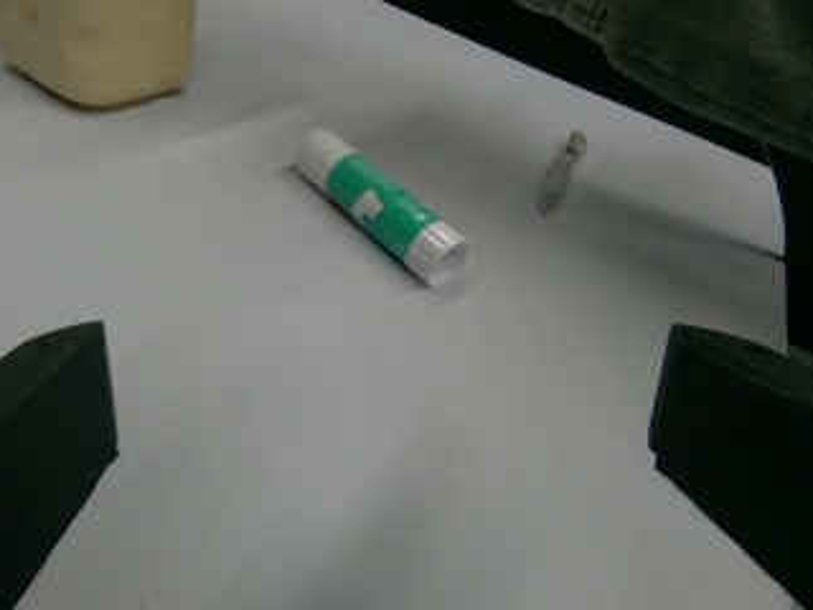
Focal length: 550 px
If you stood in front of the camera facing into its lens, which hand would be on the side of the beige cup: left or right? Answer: right
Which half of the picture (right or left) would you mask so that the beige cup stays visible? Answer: right
